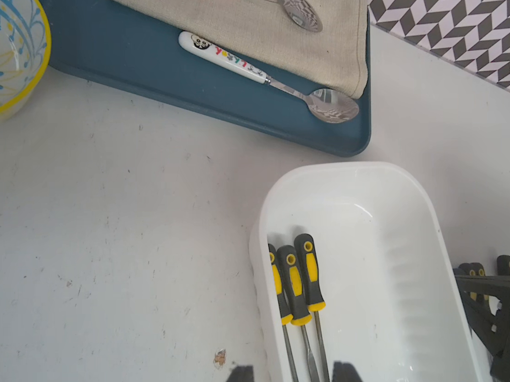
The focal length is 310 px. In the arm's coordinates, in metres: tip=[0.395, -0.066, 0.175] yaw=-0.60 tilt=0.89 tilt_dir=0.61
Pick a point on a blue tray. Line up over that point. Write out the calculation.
Blue tray: at (118, 46)
Going straight down, the gripper lands at: (185, 332)
Error right in the picture ≈ -0.081 m
Error up in the picture ≈ 0.226 m
Picture right, in the arm's axes = (cos(yaw), sin(yaw)) = (cos(-0.60), sin(-0.60)) = (0.825, -0.565)
Picture up, in the arm's axes = (-sin(yaw), cos(yaw)) = (0.565, 0.825)
Move = error right × picture right + error up × picture up = -0.081 × (0.825, -0.565) + 0.226 × (0.565, 0.825) = (0.061, 0.232) m
New position = tip + move = (0.395, -0.066) + (0.061, 0.232) = (0.456, 0.166) m
Length of the move = √(0.061² + 0.232²) = 0.240 m
Lined up before the move (within 0.02 m)? 0.240 ≥ 0.02, so no
